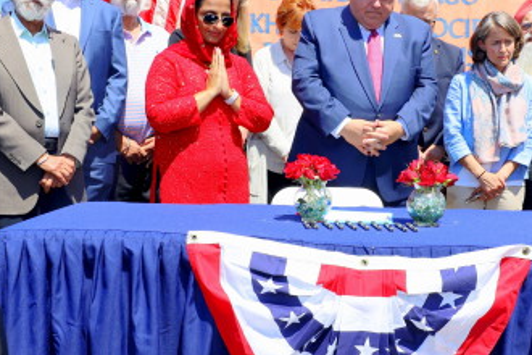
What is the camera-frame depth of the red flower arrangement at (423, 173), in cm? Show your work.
Edges: (397, 179), (457, 178)
True span across the view ≈ 20.4 cm
Span in pixels = √((457 - 397)² + (179 - 178)²) = 60 px
Focal length ≈ 650 px
Depth = focal length · true span / span in pixels = 650 · 20.4 / 60 = 221.0 cm
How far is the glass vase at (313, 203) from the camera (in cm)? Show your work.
Edges: (312, 179), (312, 227)
True span across the view ≈ 15.8 cm
Span in pixels = 227 - 179 = 48 px
Depth = focal length · true span / span in pixels = 650 · 15.8 / 48 = 214.0 cm
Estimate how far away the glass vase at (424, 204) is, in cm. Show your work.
Edges: (406, 205), (446, 205)
True span across the view ≈ 13.2 cm
Span in pixels = 446 - 406 = 40 px
Depth = focal length · true span / span in pixels = 650 · 13.2 / 40 = 214.5 cm
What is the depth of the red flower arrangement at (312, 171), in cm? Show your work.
Edges: (285, 166), (340, 172)
True span across the view ≈ 18.5 cm
Span in pixels = √((340 - 285)² + (172 - 166)²) = 55 px
Depth = focal length · true span / span in pixels = 650 · 18.5 / 55 = 218.6 cm
